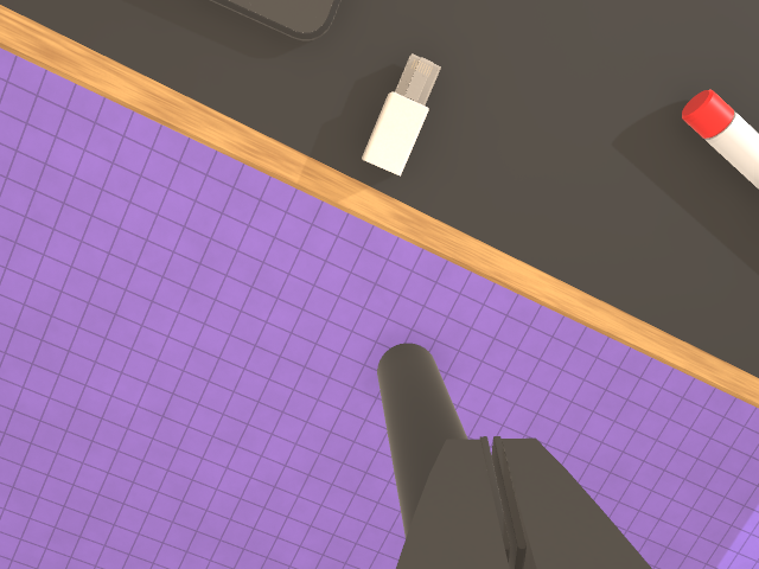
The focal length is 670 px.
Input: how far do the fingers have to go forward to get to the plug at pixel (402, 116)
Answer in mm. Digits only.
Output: 165
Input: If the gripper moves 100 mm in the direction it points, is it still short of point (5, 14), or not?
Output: yes
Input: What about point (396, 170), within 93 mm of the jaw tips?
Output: no
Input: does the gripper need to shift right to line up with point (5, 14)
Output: no
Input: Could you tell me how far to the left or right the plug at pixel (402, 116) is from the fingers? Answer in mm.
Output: left: 7
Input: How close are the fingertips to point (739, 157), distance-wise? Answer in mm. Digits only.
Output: 208
